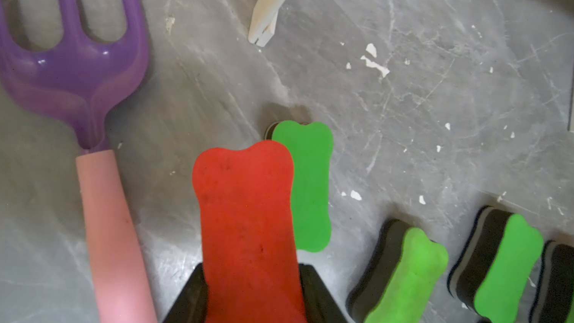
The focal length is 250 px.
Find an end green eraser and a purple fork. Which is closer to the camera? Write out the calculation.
End green eraser: at (488, 278), depth ≈ 17.4 cm
Purple fork: at (69, 82), depth ≈ 13.1 cm
Compare the depths: 13.1 < 17.4
Closer: purple fork
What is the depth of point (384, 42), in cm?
18.3
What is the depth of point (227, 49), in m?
0.159
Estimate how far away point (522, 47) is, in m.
0.210
